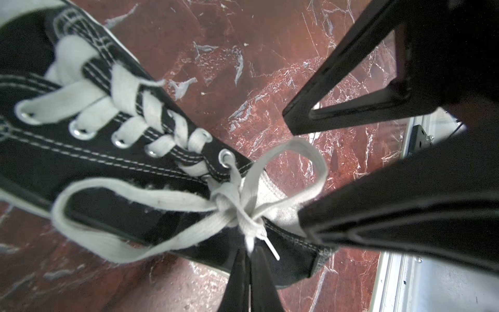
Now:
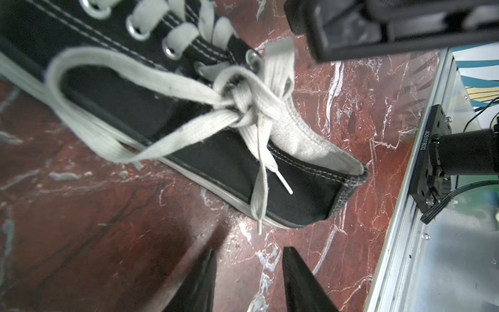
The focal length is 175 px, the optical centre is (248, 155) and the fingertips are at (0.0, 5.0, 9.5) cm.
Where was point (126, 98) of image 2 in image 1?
[119, 208]
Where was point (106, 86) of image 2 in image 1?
[102, 202]
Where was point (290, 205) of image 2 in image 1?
[276, 268]
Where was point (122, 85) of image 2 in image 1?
[116, 199]
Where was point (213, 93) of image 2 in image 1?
[198, 199]
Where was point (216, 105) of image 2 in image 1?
[201, 212]
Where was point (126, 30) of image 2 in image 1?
[112, 143]
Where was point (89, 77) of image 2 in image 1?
[87, 197]
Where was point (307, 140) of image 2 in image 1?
[285, 207]
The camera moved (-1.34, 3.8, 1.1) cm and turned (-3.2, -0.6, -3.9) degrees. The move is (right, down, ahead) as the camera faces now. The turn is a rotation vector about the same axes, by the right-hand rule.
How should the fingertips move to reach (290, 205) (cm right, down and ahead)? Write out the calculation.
Match in image 1: (276, 268)
Lens distortion: small
Without the rotation = (276, 268) rotated by (3.2, 0.6, 3.9) degrees = (270, 256)
Disparity in y = 256 − 205 = 51 px
Pixels from centre = 256 − 155 = 101 px
Depth = (focal length × move down − pixels from centre × move ahead) ÷ disparity = (175 × 3.8 − 101 × 1.1) ÷ 51 = (665 − 111.1) ÷ 51 = 553.9 ÷ 51 = 10.9 cm
Right of the camera ≈ 2.6 cm
Down from the camera ≈ 2.9 cm
From the fingertips = (right, down, depth) − fingertips = (2.6, 2.9, 10.9) − (0.0, 5.0, 9.5) = (2.6, -2.1, 1.4) cm
Between the fingers? no
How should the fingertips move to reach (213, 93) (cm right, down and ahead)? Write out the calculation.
Match in image 1: (198, 199)
Lens distortion: small
Without the rotation = (198, 199) rotated by (3.2, 0.6, 3.9) degrees = (198, 185)
Disparity in y = 185 − 93 = 92 px
Pixels from centre = 185 − 155 = 30 px
Depth = (focal length × move down − pixels from centre × move ahead) ÷ disparity = (175 × 3.8 − 30 × 1.1) ÷ 92 = (665 − 33) ÷ 92 = 632 ÷ 92 = 6.9 cm
Right of the camera = (x − centre x) × depth ÷ focal length = (213 − 248) × 6.9 ÷ 175 = -1.4 cm
Down from the camera = (y − centre y) × depth ÷ focal length = (93 − 155) × 6.9 ÷ 175 = -2.4 cm
From the fingertips = (right, down, depth) − fingertips = (-1.4, -2.4, 6.9) − (0.0, 5.0, 9.5) = (-1.4, -7.4, -2.6) cm
Between the fingers? no
